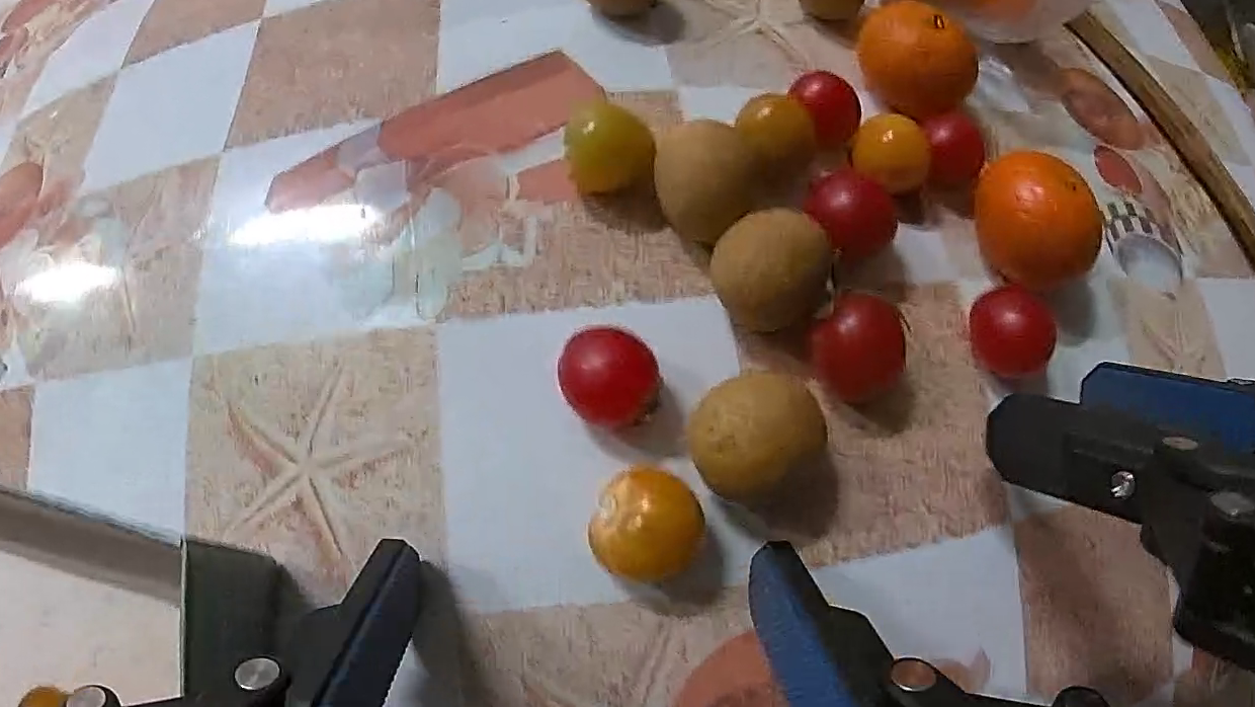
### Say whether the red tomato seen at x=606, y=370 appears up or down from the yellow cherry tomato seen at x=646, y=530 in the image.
up

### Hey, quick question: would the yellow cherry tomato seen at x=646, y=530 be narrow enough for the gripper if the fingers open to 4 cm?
yes

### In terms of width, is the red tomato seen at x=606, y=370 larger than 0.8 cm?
yes

